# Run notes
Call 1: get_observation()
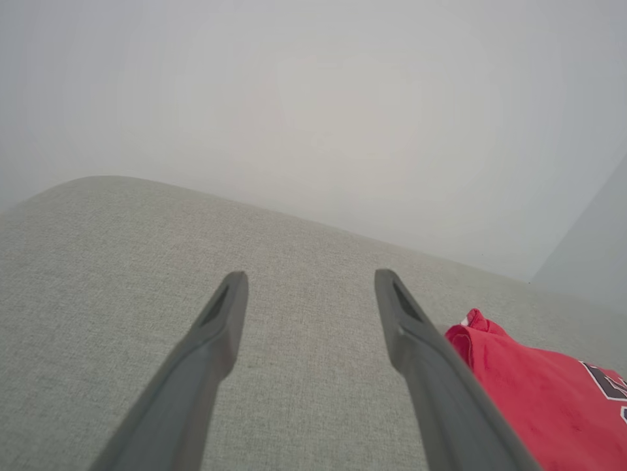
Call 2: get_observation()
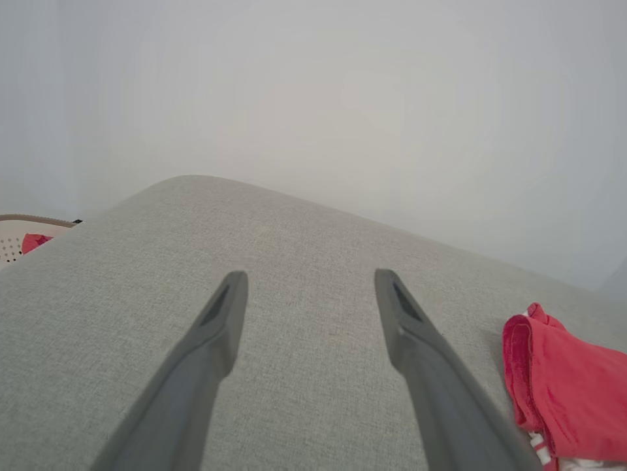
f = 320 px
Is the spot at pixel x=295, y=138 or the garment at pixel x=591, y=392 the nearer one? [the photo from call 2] The garment at pixel x=591, y=392.
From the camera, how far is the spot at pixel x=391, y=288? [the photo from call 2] 9.2 cm.
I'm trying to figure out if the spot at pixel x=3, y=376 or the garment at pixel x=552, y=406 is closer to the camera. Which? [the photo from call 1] The spot at pixel x=3, y=376.
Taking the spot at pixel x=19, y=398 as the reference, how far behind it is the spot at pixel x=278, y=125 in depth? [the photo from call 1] 46.5 cm.
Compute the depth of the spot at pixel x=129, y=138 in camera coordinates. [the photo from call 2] 78.7 cm.
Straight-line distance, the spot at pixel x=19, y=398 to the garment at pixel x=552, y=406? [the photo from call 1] 38.7 cm.
